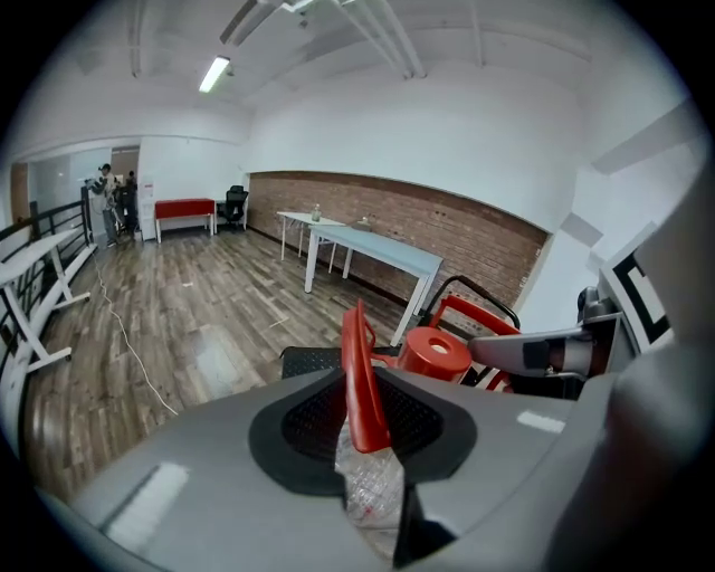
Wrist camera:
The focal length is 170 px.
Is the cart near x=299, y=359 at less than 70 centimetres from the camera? no
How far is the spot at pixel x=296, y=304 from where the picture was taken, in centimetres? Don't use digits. one hundred sixty-three centimetres
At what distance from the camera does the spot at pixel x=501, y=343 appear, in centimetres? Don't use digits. eleven centimetres
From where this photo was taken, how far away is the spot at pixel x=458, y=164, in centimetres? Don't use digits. one hundred twenty-seven centimetres
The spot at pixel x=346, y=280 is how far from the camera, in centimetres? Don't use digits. two hundred thirty-eight centimetres
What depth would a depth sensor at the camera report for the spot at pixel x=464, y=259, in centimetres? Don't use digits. one hundred fifty-seven centimetres
